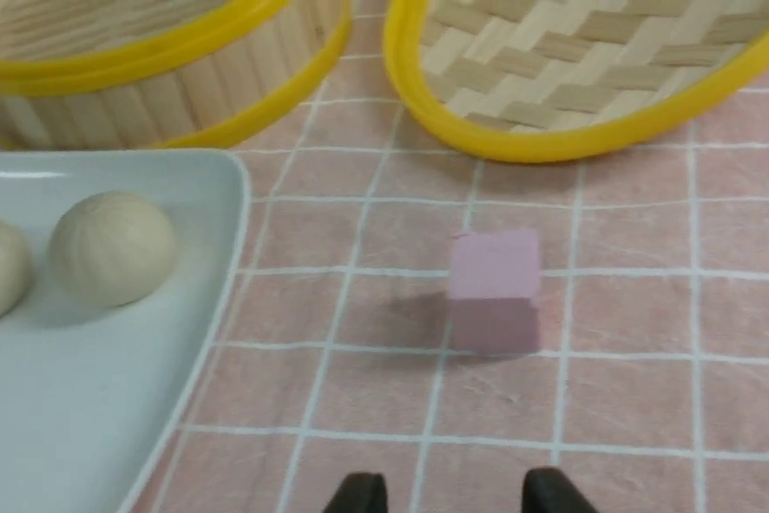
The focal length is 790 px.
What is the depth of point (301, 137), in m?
0.41
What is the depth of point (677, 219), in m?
0.34
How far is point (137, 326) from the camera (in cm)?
34.3
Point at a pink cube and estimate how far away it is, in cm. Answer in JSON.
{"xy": [494, 259], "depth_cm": 29.3}
